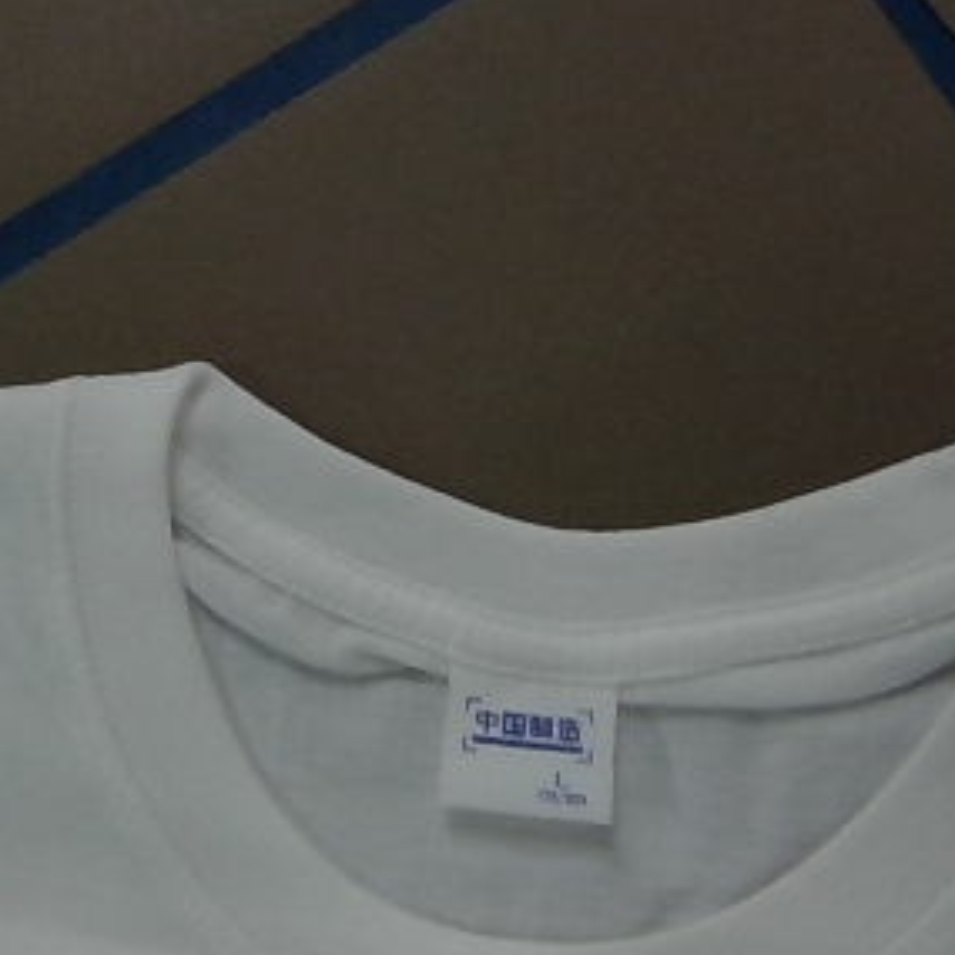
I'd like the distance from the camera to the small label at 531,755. 27.5 cm
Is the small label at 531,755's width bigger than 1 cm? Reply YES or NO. YES
